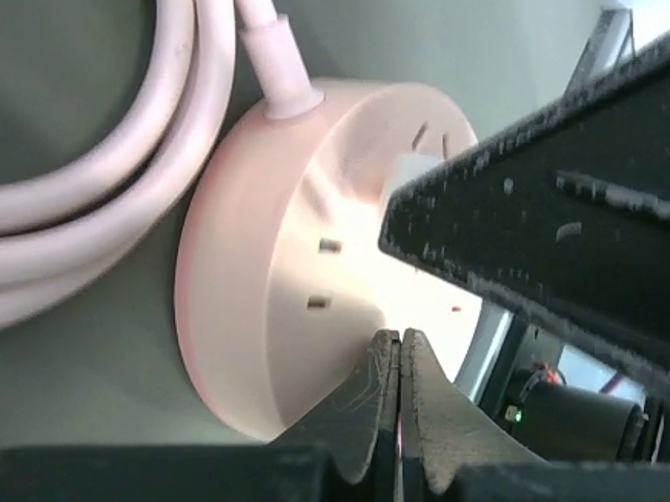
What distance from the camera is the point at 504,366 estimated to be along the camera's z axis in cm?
30.2

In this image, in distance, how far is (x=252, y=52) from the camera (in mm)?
129

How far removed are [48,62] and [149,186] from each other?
0.03 meters

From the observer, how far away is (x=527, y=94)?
291 mm

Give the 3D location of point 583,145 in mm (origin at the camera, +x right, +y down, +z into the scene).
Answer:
(41, -17, 96)

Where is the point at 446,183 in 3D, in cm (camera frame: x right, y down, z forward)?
(2.1, -1.3, 11.2)

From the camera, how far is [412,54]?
0.20 meters

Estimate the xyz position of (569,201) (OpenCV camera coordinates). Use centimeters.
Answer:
(3.9, -0.8, 9.7)

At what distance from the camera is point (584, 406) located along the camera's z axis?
0.910 ft

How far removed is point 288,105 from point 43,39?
0.05 metres

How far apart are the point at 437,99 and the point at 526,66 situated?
152mm

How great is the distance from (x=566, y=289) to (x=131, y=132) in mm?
85

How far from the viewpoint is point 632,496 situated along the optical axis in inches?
1.17

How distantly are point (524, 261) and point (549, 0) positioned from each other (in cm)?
24.6

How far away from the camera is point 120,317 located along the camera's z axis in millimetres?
127

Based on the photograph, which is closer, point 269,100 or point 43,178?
point 43,178

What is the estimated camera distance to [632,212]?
9.0 centimetres

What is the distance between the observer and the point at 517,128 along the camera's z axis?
0.10m

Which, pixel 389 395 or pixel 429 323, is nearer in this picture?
pixel 389 395

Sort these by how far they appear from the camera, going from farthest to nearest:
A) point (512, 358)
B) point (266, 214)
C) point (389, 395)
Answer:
point (512, 358), point (266, 214), point (389, 395)

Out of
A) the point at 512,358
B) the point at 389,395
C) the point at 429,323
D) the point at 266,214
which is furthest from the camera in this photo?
the point at 512,358

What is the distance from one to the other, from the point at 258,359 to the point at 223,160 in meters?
0.04

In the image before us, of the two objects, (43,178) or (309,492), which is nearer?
(309,492)
